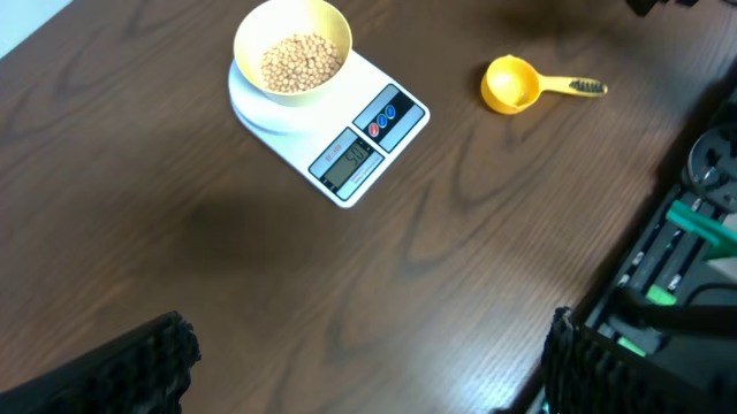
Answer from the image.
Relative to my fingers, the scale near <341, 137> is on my left.
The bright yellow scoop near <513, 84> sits 419 millimetres from the gripper's fingertips.
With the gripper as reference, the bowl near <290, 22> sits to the left.
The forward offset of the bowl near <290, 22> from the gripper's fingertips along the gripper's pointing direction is 382 millimetres.
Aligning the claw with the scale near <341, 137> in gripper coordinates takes 34 millimetres left and 40 millimetres down.
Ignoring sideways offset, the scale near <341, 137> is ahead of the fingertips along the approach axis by 334 millimetres.
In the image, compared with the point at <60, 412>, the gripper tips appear higher.
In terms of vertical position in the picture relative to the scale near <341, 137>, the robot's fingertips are further down.
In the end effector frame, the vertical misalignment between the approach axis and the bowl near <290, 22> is 75 millimetres up.
